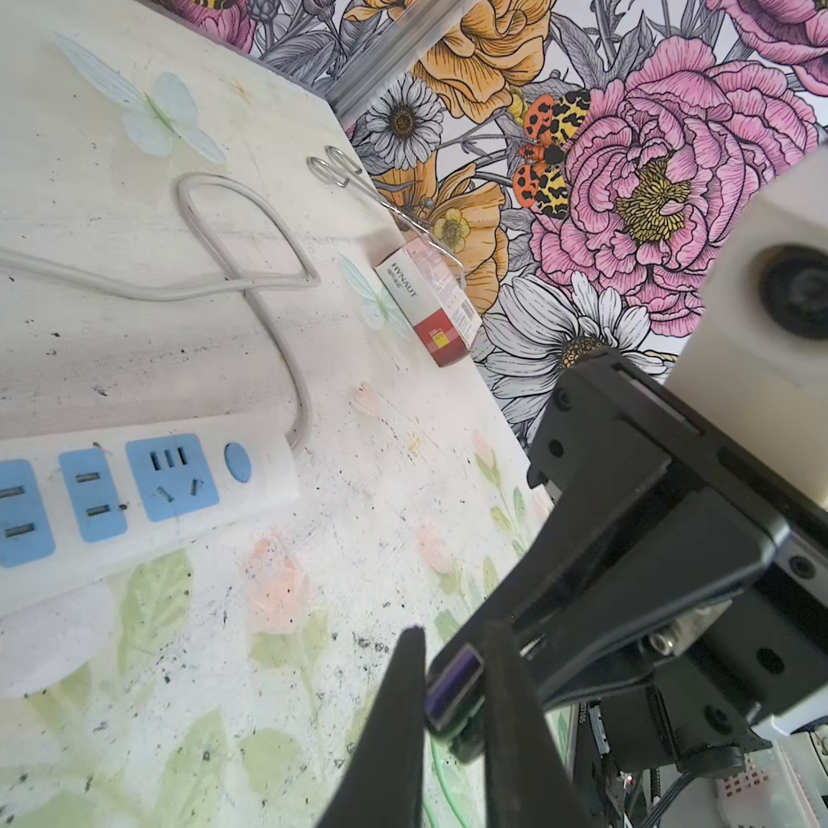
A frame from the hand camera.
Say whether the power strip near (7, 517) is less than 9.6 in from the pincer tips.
yes
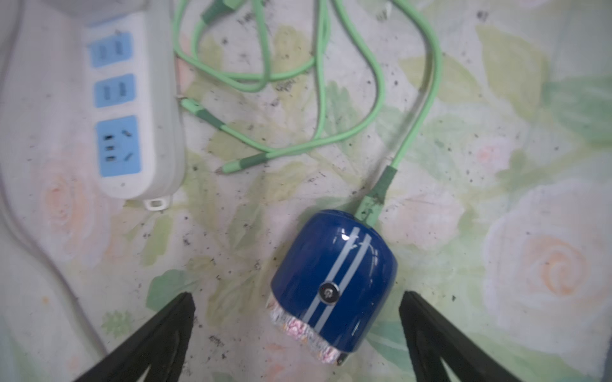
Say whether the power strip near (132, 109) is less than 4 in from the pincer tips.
no
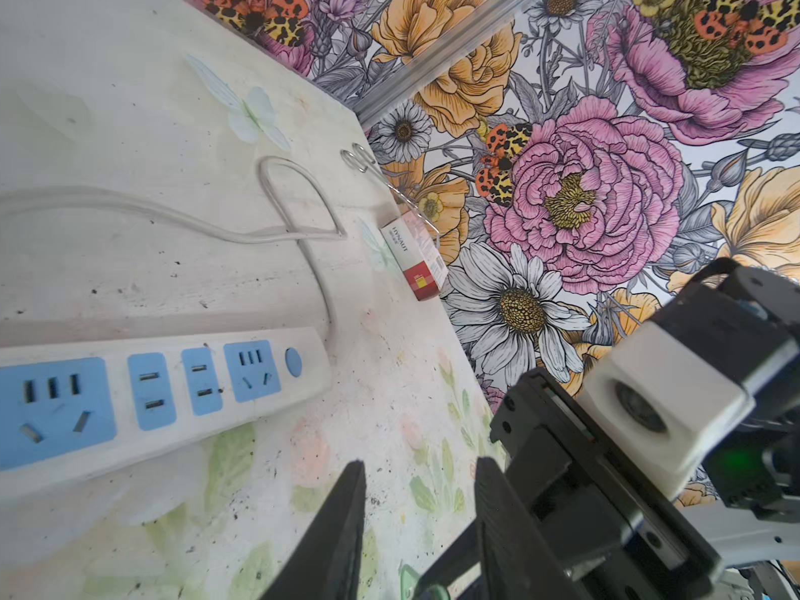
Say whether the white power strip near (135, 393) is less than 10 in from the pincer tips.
yes
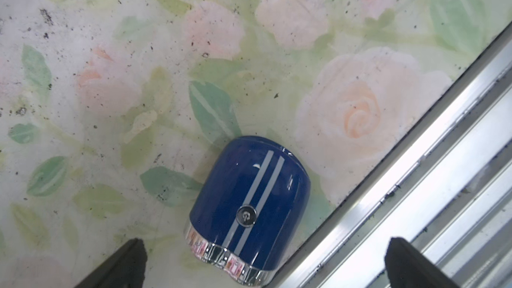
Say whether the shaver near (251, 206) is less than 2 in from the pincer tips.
yes
